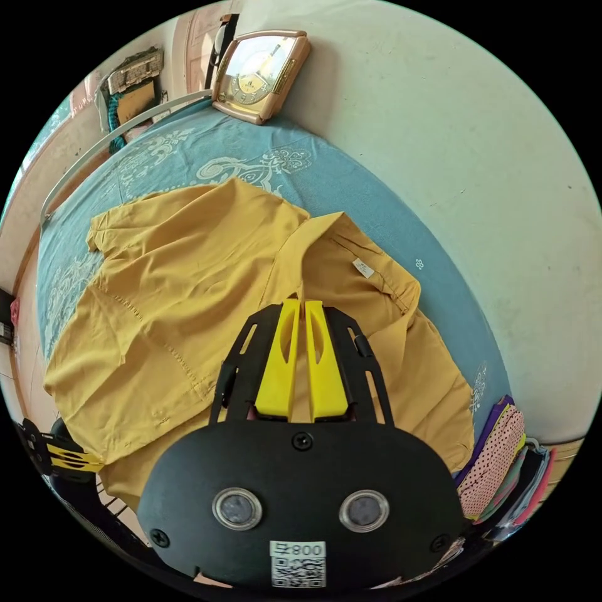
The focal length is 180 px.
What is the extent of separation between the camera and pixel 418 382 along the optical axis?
23.7 cm

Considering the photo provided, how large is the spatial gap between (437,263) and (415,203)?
160mm

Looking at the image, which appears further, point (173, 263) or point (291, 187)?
point (291, 187)

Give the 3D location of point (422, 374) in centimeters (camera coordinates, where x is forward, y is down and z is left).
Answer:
(24.1, 11.4, -19.7)

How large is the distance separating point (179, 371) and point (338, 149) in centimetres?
57.6

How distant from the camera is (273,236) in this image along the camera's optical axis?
241mm

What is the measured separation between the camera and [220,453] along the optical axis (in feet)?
0.12

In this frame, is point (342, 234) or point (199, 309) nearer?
point (199, 309)

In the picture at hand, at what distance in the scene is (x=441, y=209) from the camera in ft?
0.98

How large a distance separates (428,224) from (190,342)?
21.34 inches

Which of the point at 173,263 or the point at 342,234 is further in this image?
the point at 342,234

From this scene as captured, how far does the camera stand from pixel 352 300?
0.810 feet

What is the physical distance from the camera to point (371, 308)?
25.3 cm

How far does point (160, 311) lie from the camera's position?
0.632ft

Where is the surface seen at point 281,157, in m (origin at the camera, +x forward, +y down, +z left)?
(0.303, -0.320, 0.048)

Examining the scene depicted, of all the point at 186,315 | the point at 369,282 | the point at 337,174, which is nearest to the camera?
the point at 186,315

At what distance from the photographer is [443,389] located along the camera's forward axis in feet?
0.77

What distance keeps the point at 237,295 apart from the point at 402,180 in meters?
0.44

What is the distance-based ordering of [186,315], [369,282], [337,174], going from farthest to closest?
[337,174]
[369,282]
[186,315]

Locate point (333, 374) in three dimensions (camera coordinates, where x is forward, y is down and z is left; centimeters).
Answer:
(7.1, 2.9, -1.3)

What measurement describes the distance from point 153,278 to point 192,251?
6.7 centimetres

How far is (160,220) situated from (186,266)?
107 mm

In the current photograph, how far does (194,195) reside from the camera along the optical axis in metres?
0.23
